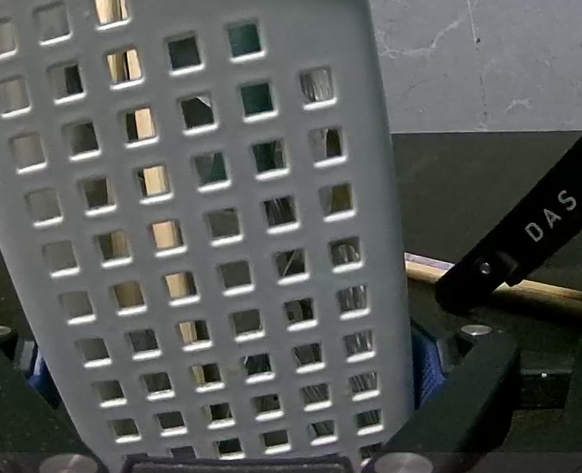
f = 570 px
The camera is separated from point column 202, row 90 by 3.3 inches.
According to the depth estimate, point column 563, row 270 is 9.9 inches from the camera.
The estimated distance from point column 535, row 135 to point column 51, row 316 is 18.0 inches.
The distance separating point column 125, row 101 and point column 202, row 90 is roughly 0.5 inches.
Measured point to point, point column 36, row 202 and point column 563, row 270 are 9.4 inches apart.
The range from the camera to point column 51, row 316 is 3.7 inches.
